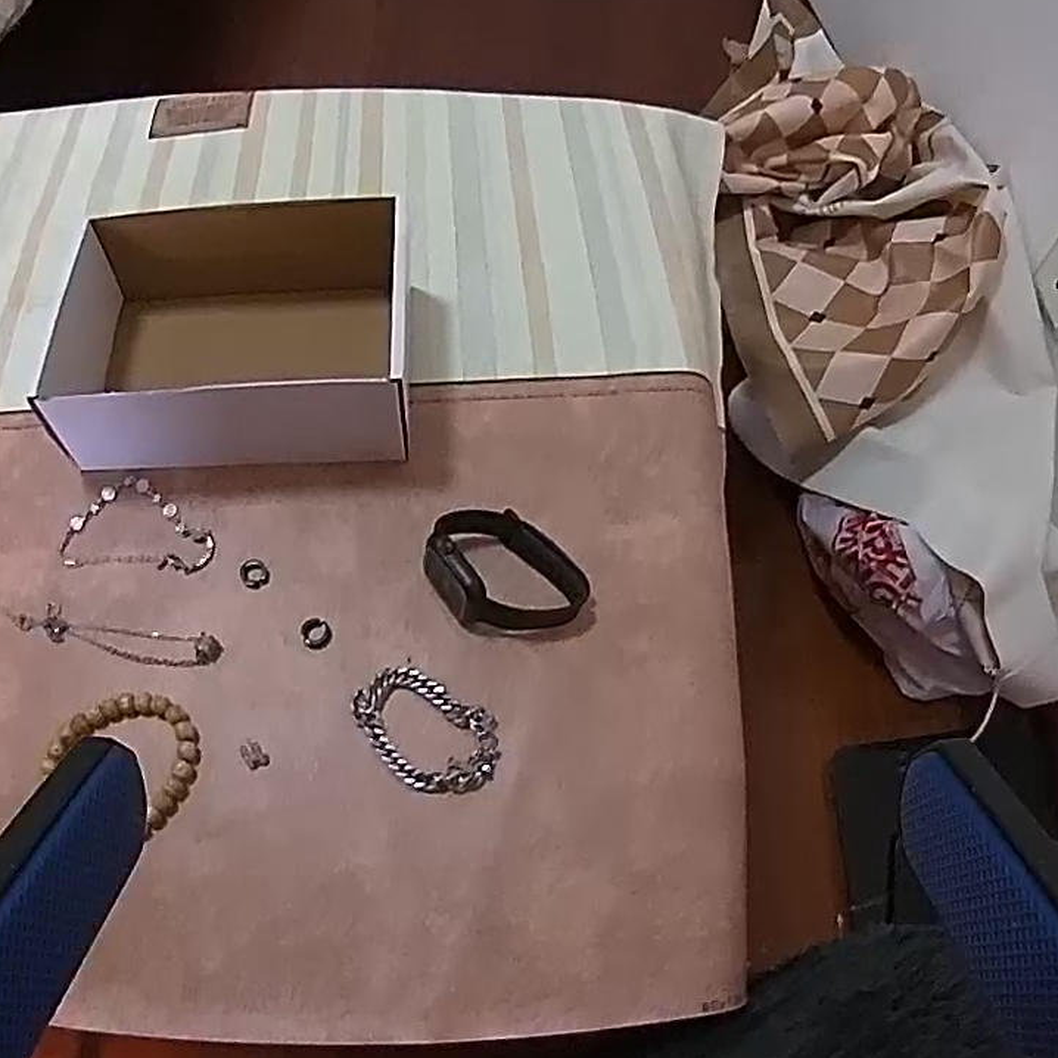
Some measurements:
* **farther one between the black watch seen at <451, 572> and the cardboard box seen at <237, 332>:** The cardboard box.
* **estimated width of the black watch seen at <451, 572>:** 72 mm.
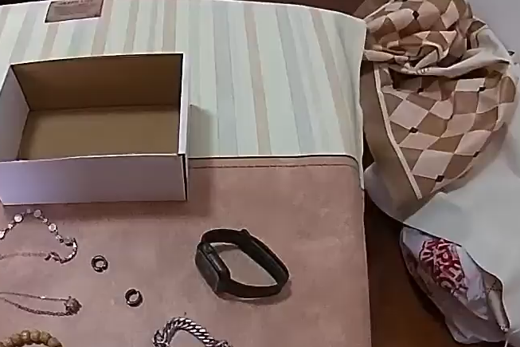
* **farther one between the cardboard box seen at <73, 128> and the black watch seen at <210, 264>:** The cardboard box.
